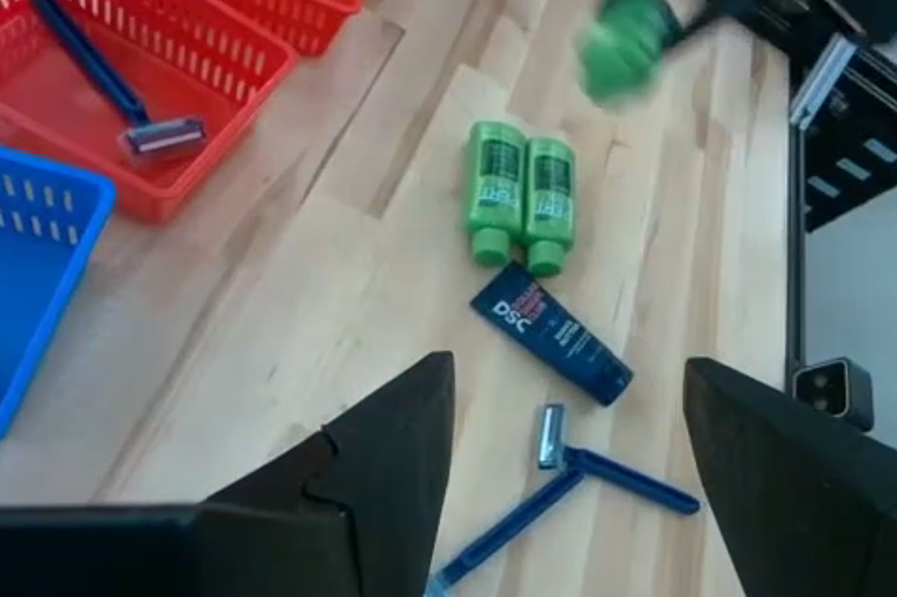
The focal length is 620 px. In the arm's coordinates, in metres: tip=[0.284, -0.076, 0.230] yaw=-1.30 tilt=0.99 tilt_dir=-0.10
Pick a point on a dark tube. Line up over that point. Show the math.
Dark tube: pixel (550, 336)
Where the gripper would land: (301, 537)
Gap right in the image ≈ 0.119 m
Gap up in the image ≈ 0.116 m
Image right, in the arm's axes = (cos(yaw), sin(yaw)) = (cos(-1.30), sin(-1.30)) = (0.267, -0.964)
Image up, in the arm's axes = (-sin(yaw), cos(yaw)) = (0.964, 0.267)
Move = gap right × image right + gap up × image up = 0.119 × (0.267, -0.964) + 0.116 × (0.964, 0.267) = (0.144, -0.084) m
Goal = tip + move = (0.284, -0.076) + (0.144, -0.084) = (0.428, -0.160) m
Length of the move = √(0.144² + (-0.084)²) = 0.167 m
Lined up before moving (within 0.02 m)? 0.167 ≥ 0.02, so no
